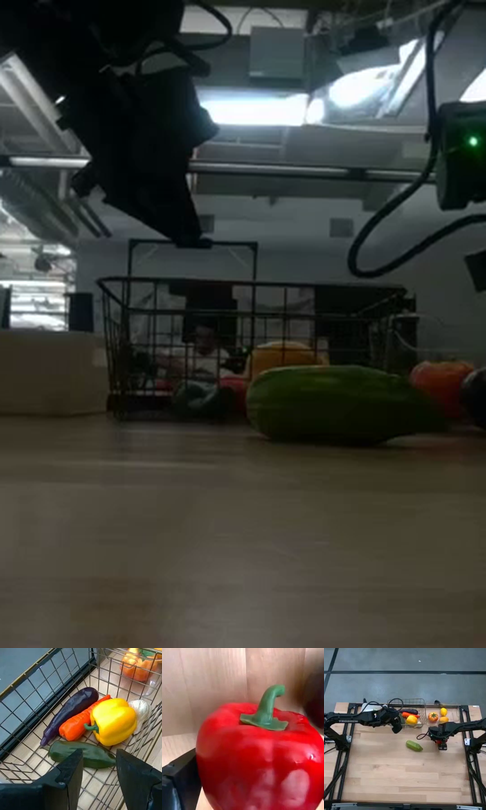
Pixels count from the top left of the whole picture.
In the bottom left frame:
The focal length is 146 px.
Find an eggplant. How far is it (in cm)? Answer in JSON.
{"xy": [69, 708], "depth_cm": 29.6}
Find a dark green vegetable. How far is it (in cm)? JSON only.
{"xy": [96, 756], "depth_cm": 25.5}
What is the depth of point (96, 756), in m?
0.255
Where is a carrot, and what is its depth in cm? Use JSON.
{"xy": [77, 724], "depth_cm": 27.7}
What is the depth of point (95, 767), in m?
0.262
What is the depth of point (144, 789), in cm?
6.5
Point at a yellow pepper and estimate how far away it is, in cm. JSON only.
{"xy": [114, 720], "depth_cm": 23.6}
